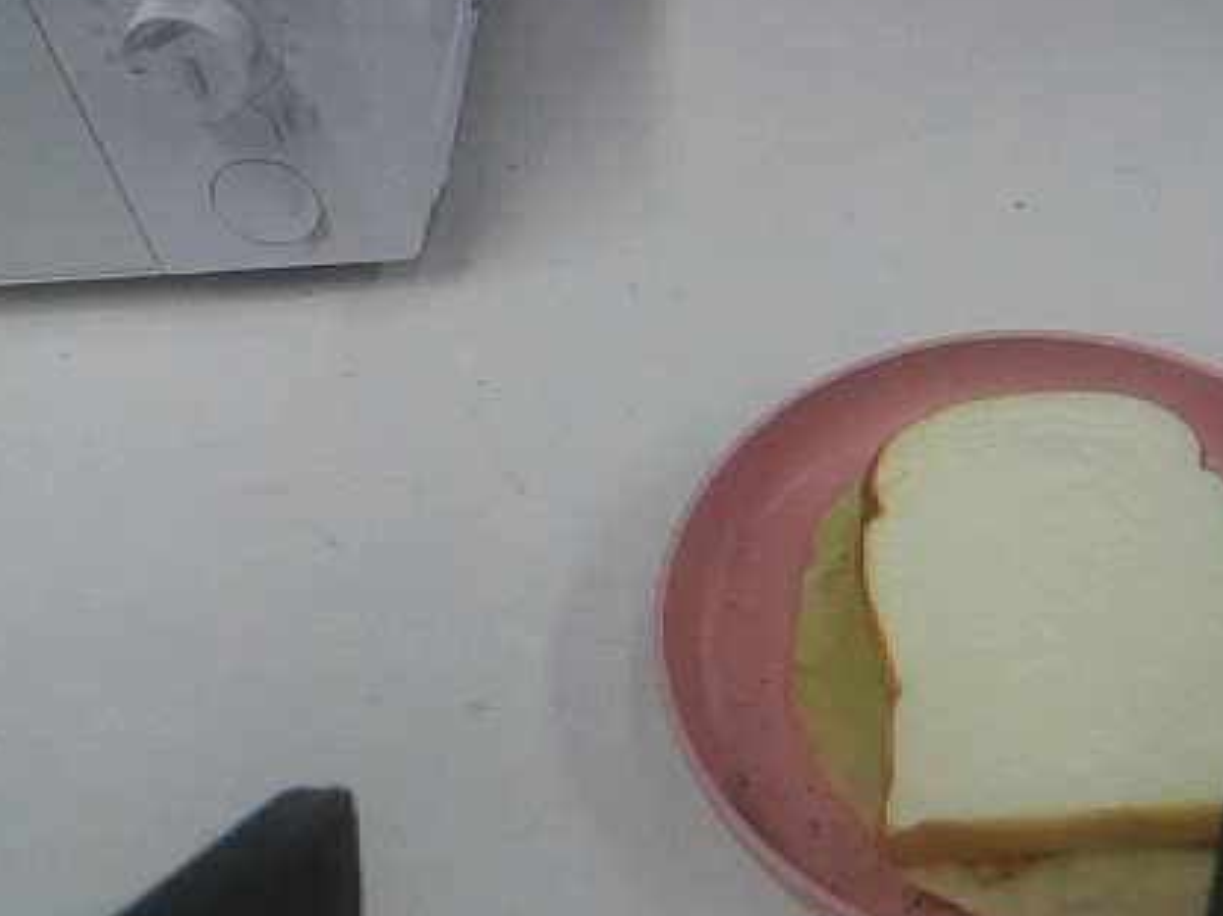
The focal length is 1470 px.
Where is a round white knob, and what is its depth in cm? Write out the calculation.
Location: (190, 27)
Opposite edges: (175, 71), (235, 6)
Span in pixels = sqrt((235 - 175)^2 + (71 - 6)^2) = 88 px
True span: about 2.6 cm
Distance = focal length * true span / span in pixels = 1470 * 2.6 / 88 = 43.4 cm
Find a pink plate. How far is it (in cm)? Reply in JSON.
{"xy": [747, 534], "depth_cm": 44.0}
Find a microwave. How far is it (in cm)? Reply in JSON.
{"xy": [125, 66], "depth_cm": 46.1}
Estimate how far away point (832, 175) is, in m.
0.571
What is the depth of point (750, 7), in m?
0.651
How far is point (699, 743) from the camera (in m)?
0.389
